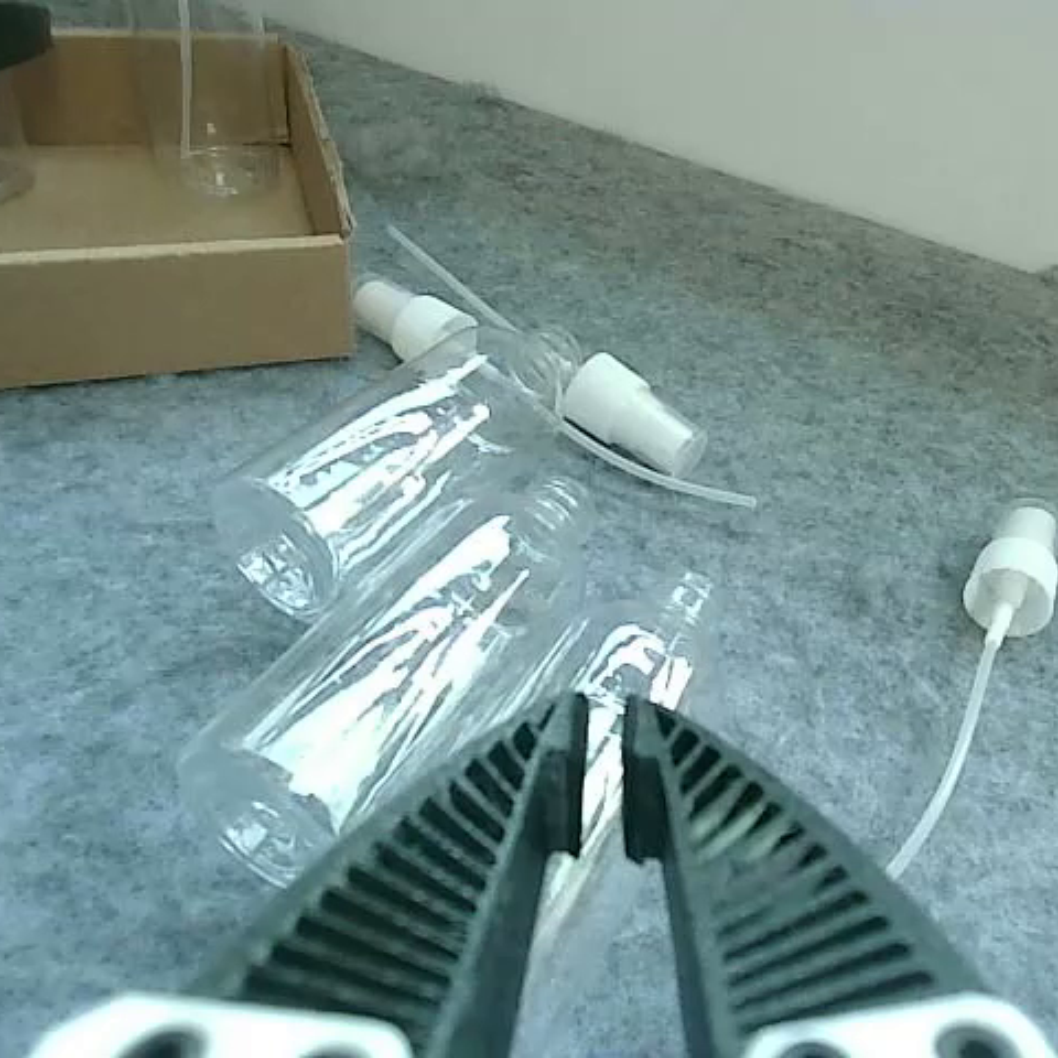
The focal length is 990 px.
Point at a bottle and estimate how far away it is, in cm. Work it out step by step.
Pixel: (371, 688)
Edges: (219, 837), (587, 505)
Size in the image = √((587 - 219)² + (837 - 505)²) = 496 px
Physical size ≈ 10.9 cm
Distance = focal length · physical size / size in the image = 990 · 10.9 / 496 = 21.8 cm
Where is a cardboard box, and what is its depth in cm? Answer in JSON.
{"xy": [113, 274], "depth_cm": 25.8}
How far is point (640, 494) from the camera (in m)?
0.287
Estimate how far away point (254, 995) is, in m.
0.077
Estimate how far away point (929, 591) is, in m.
0.278
